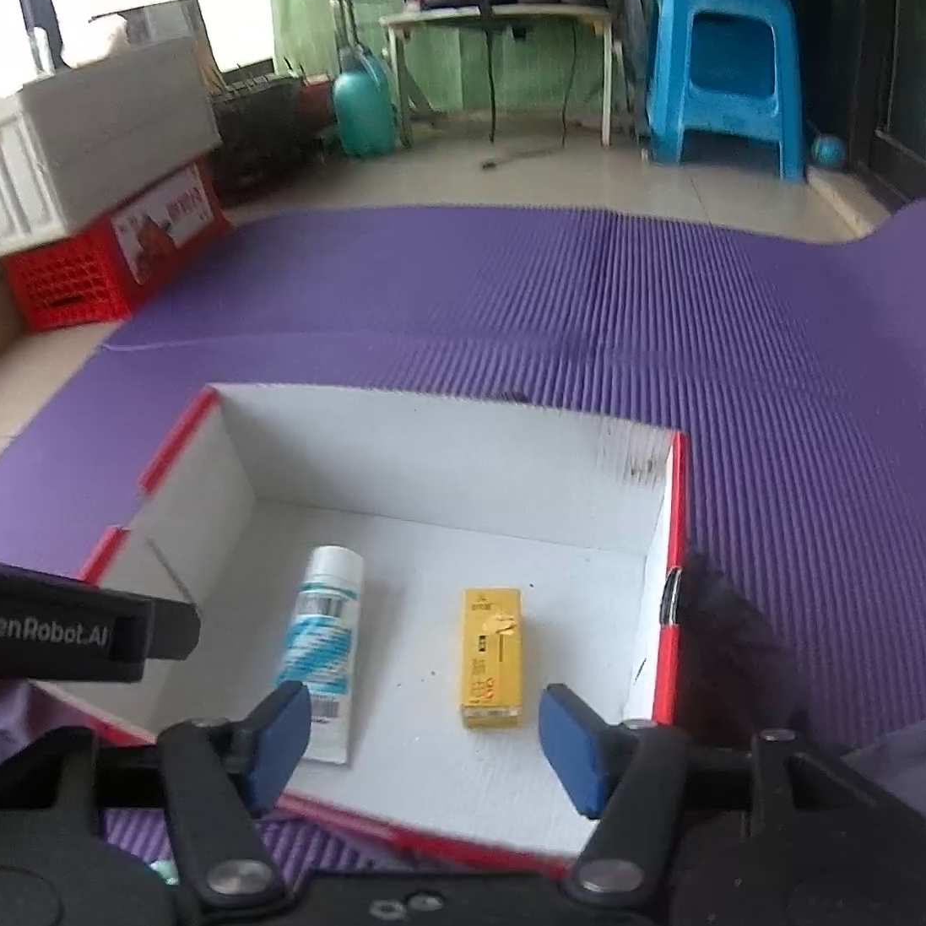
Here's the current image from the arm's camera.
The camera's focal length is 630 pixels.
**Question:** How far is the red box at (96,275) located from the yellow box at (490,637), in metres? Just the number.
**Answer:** 0.781

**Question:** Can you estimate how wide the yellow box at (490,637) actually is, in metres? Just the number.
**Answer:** 0.030

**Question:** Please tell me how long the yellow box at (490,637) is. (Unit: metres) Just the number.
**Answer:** 0.073

